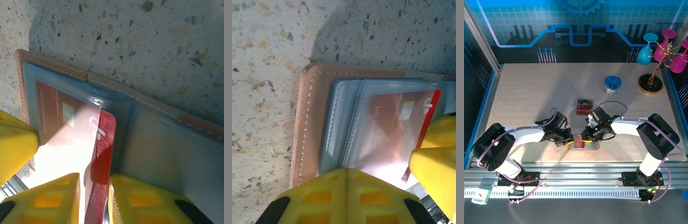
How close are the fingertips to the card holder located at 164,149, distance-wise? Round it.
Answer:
About 4 centimetres.
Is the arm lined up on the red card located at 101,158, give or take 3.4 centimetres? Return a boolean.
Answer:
True
